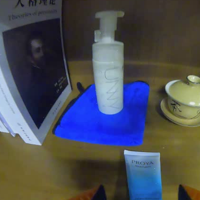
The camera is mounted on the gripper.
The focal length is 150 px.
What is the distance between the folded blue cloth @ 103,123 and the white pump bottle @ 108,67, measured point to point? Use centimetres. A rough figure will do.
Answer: 9
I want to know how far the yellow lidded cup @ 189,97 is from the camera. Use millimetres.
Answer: 193
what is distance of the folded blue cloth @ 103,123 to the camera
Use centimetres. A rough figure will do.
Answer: 22
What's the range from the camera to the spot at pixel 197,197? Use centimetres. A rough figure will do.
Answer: 8
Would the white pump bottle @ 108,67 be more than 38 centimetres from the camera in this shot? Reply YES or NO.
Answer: NO
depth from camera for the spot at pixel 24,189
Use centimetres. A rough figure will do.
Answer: 16
